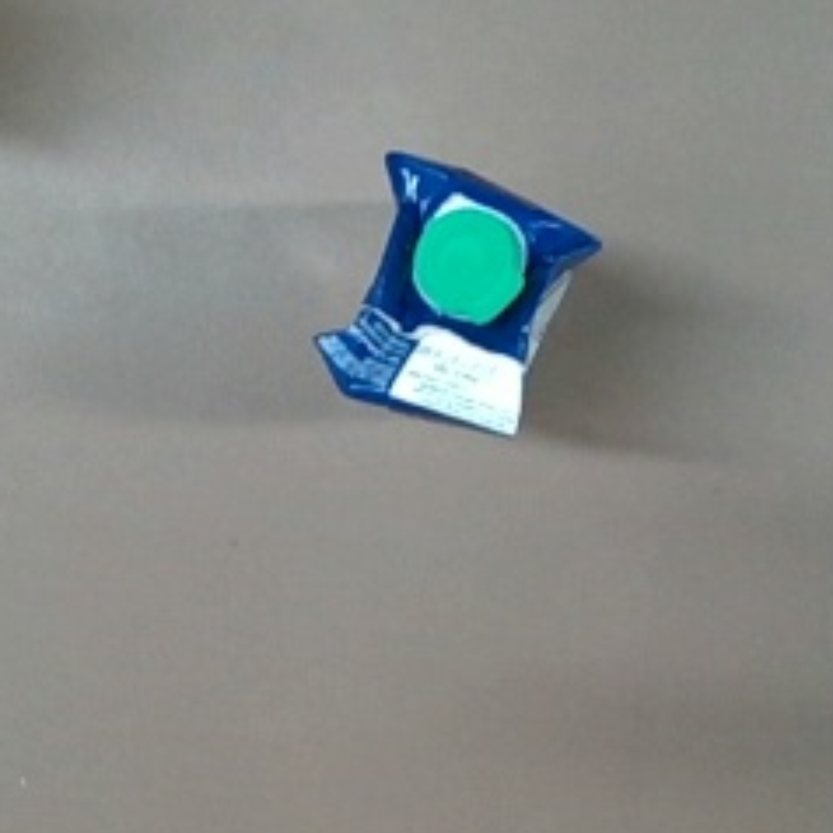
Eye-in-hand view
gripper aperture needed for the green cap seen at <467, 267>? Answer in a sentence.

To grasp the green cap seen at <467, 267>, the gripper must open about 3.3 cm.

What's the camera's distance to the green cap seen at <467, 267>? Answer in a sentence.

From where the picture was taken, the green cap seen at <467, 267> is about 39.1 cm away.

